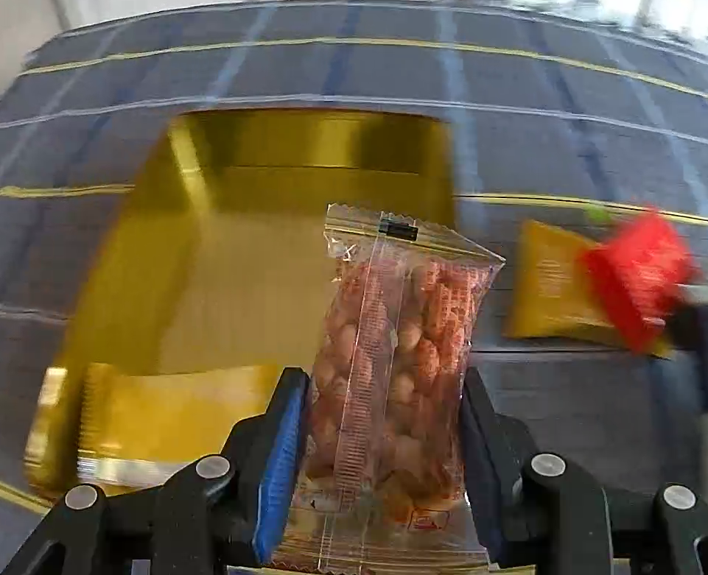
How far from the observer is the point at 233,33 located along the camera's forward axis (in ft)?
1.408

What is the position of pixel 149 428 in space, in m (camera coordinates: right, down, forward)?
(-0.092, 0.064, 0.183)

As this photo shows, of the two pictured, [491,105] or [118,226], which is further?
[491,105]

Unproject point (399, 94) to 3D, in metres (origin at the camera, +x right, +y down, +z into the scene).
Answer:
(0.036, -0.159, 0.349)

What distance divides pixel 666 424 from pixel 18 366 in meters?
0.371

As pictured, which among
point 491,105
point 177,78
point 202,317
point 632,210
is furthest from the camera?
point 177,78

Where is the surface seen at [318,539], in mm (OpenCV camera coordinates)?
(-9, 59, 94)

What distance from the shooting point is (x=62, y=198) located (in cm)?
29.4

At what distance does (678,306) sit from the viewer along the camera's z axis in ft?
0.698

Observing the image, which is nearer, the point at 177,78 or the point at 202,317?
the point at 202,317

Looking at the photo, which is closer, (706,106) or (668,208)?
(668,208)

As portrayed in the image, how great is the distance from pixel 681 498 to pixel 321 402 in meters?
0.083

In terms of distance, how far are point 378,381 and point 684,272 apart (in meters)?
0.229

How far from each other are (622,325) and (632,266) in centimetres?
3.2

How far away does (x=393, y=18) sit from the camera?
44.1 centimetres

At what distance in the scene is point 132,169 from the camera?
30.7 cm

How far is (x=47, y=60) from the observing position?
0.443 m

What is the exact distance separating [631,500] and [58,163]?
1.382ft

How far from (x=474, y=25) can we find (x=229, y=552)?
1.714 feet

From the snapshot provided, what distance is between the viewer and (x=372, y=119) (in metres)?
0.256

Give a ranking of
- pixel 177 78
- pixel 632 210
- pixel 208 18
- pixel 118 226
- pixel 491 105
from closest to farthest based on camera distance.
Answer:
pixel 118 226 < pixel 632 210 < pixel 491 105 < pixel 177 78 < pixel 208 18

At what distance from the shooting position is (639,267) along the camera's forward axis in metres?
0.211

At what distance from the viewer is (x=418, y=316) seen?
11.9 centimetres
